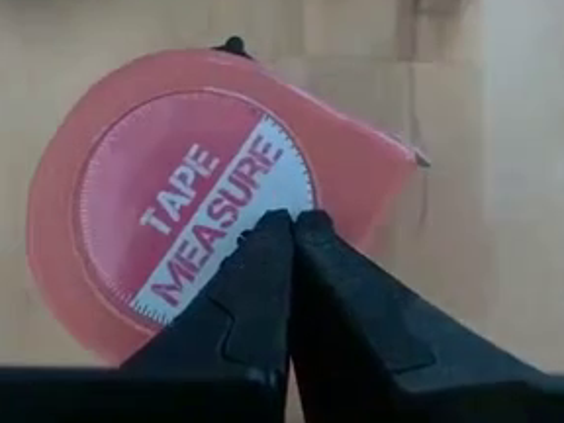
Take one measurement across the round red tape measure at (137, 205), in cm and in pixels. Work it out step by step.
Real size ≈ 5.9 cm
Edge pixels: (27, 256), (341, 113)
Size in pixels = sqrt((341 - 27)^2 + (256 - 113)^2) = 345 px
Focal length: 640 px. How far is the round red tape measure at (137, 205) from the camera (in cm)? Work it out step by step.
Distance from the camera = focal length * real size / size in pixels = 640 * 5.9 / 345 = 10.9 cm
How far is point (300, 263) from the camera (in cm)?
8.9
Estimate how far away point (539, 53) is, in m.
0.125
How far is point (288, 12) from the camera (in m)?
0.125
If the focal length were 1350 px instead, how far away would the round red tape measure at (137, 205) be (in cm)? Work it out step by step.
Distance from the camera = focal length * real size / size in pixels = 1350 * 5.9 / 345 = 23.1 cm
